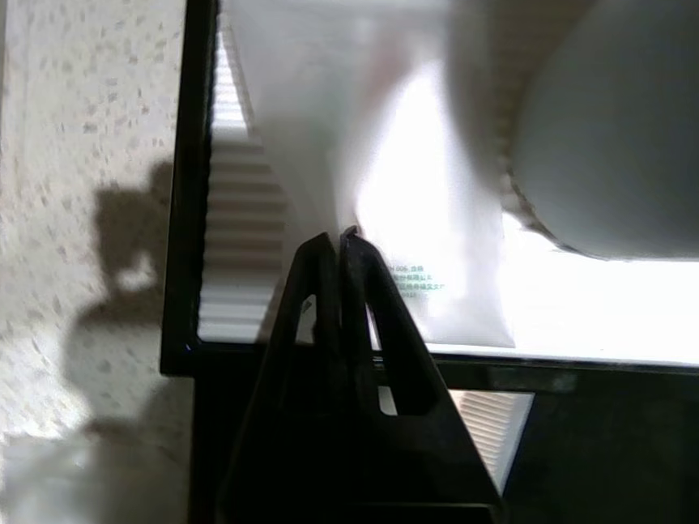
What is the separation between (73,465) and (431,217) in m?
0.177

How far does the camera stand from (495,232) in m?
0.146

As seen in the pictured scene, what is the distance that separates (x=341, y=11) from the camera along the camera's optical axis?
0.150 metres

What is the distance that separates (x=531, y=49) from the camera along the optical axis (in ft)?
0.496

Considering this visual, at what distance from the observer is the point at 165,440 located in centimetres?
20.6

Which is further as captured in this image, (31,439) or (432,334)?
(31,439)

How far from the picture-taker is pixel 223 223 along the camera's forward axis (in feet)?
0.495

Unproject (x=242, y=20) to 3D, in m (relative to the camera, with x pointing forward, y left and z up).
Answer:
(0.152, 0.031, 0.070)

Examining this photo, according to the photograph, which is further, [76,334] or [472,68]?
[76,334]

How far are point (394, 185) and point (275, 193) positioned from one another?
1.27 inches

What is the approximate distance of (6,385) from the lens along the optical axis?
0.209 m

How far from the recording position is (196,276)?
0.148m

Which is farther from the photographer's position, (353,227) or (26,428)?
(26,428)

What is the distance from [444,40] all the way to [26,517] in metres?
0.232

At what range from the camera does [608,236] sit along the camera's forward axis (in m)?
0.128

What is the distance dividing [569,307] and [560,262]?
1.3 centimetres

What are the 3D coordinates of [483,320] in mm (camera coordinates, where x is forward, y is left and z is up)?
(144, -35, -16)

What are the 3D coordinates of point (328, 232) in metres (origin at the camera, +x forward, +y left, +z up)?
(0.141, 0.006, 0.008)

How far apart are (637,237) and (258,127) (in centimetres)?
9.7

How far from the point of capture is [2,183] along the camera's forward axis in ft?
0.729

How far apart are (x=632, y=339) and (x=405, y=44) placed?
0.335 feet
